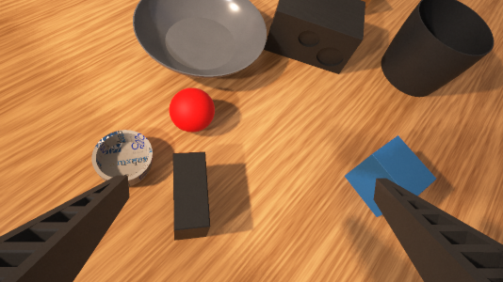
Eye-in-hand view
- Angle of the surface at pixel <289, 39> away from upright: 0 degrees
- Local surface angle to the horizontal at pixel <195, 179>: 0 degrees
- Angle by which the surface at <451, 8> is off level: 89 degrees
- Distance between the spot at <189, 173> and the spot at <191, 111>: 60 mm
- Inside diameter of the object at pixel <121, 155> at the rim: 41 mm
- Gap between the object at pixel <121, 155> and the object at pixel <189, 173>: 18 mm
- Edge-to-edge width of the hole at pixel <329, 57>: 32 mm
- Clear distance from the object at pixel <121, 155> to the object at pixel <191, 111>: 28 mm
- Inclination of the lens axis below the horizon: 62 degrees
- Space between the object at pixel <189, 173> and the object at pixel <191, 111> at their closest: 32 mm
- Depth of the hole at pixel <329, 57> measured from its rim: 4 mm
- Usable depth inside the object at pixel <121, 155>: 16 mm
